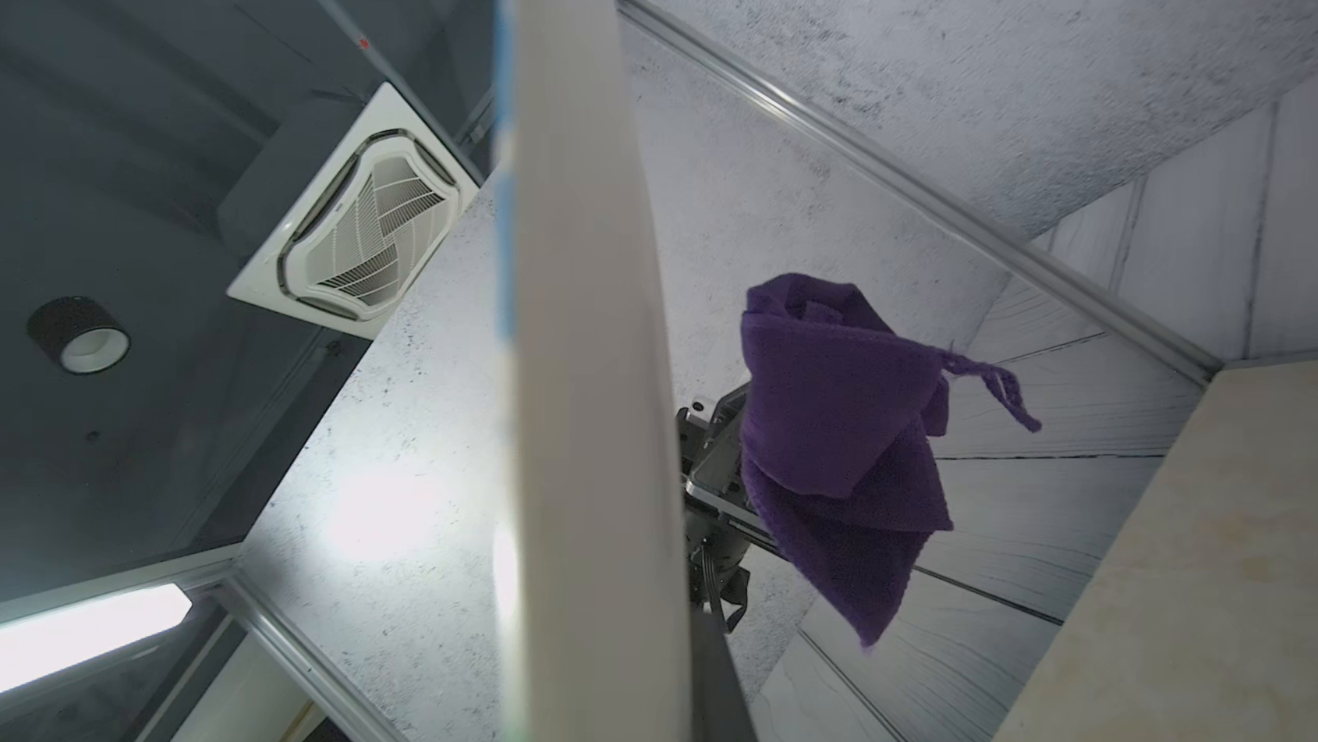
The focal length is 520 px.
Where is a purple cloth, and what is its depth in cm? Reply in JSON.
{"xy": [849, 397], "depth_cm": 23.2}
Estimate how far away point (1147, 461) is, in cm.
66.4
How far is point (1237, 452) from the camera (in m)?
0.533
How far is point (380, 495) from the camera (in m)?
0.722
